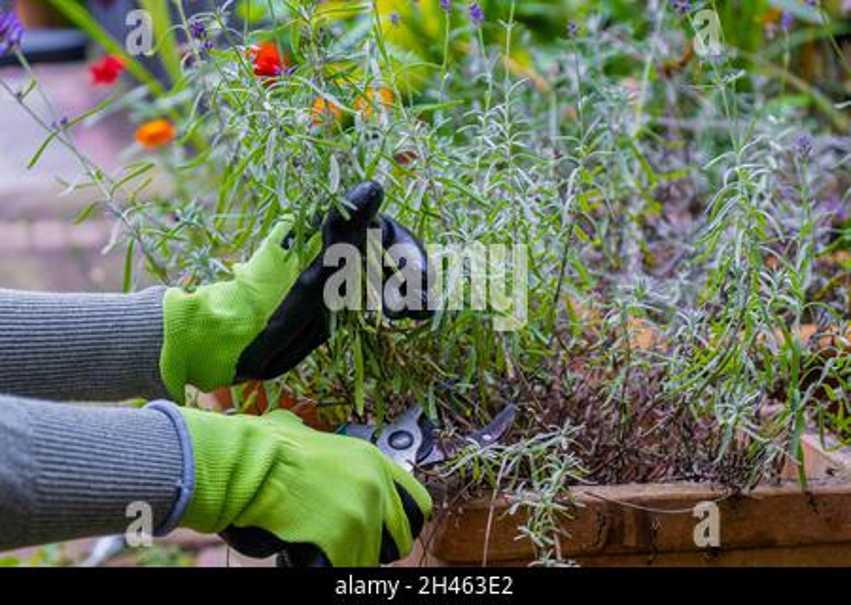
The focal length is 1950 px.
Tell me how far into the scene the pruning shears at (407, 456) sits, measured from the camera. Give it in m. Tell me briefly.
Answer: Depth: 1.24 m.
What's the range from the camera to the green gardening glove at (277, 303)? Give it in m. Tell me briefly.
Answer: 1.25 m, roughly.
